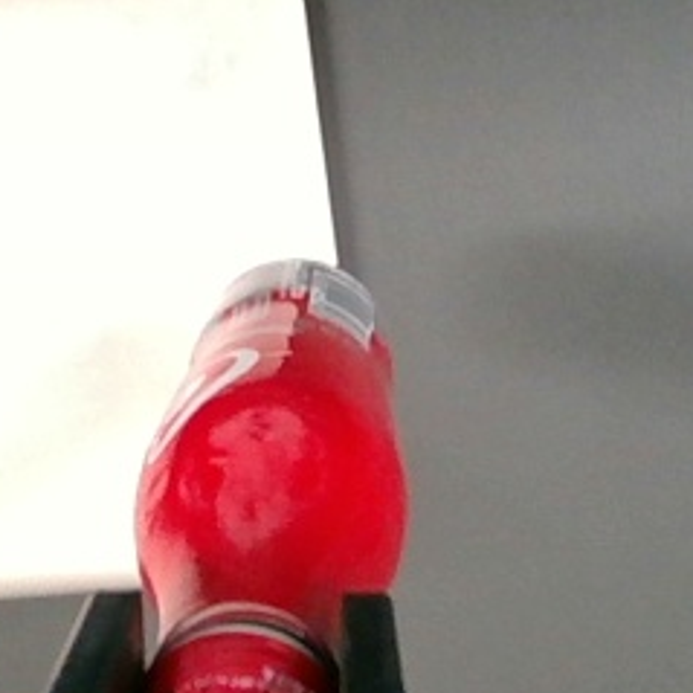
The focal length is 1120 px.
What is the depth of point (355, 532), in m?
0.178
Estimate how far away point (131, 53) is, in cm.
44.9
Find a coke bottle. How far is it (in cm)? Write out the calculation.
Position in the image: (274, 505)
Edges: (142, 568), (397, 573)
Span in the image = sqrt((397 - 142)^2 + (573 - 568)^2) = 255 px
True span: about 4.2 cm
Distance from the camera = focal length * true span / span in the image = 1120 * 4.2 / 255 = 18.4 cm
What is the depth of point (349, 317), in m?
0.254
